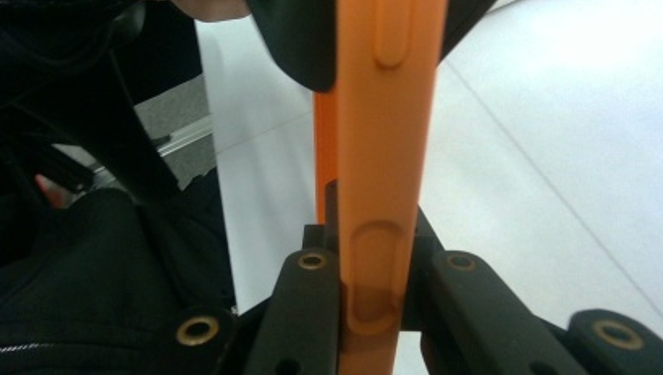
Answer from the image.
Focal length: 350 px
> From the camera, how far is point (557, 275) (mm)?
177mm
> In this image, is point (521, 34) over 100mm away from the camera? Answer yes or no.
Yes
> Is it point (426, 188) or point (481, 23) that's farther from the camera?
Point (481, 23)
